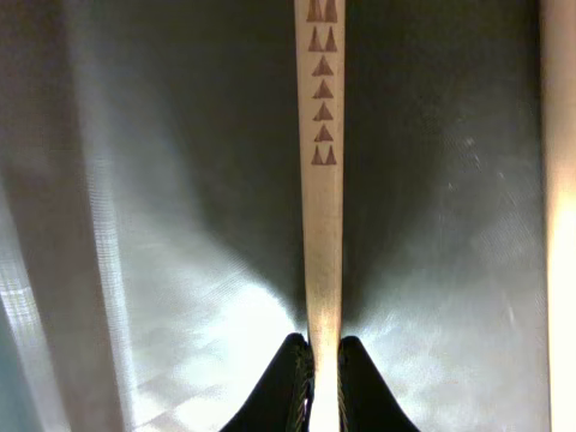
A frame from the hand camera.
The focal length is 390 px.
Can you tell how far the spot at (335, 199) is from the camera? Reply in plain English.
The estimated depth of the spot at (335, 199) from the camera is 8.1 cm.
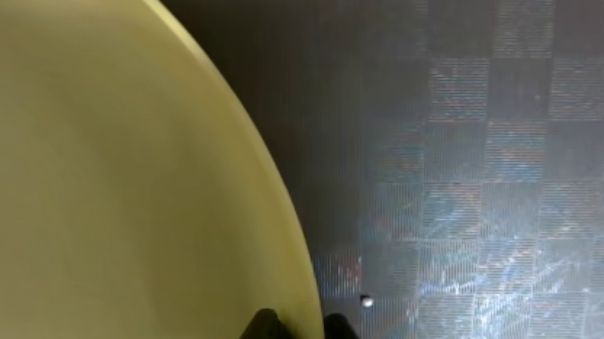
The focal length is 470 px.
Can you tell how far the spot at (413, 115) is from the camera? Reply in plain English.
The estimated depth of the spot at (413, 115) from the camera is 9.4 cm.
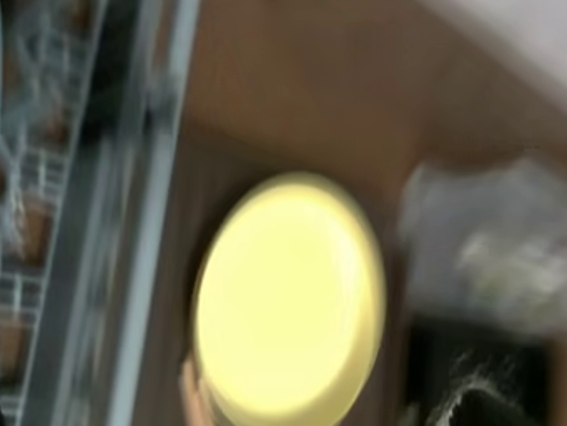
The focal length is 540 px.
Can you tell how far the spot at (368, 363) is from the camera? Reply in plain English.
The estimated depth of the spot at (368, 363) from the camera is 45.2 cm.
